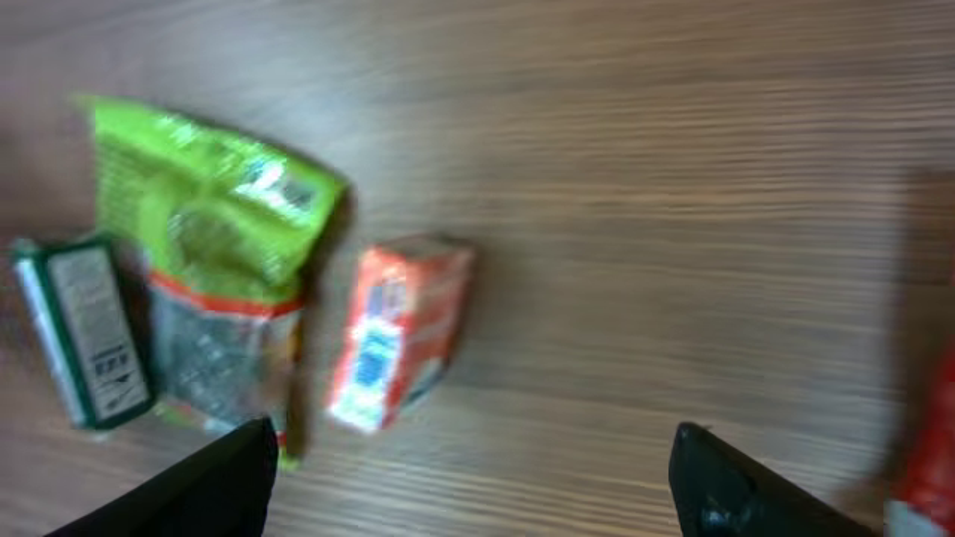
To find the red packet at [925, 449] in a copy of this photo rotated 180 degrees, should you look on the right or left? Answer in JSON.
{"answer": "left"}
If the gripper moved a little to the left in this view, would it get closer to the red packet at [925, 449]? Answer in JSON.
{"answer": "no"}
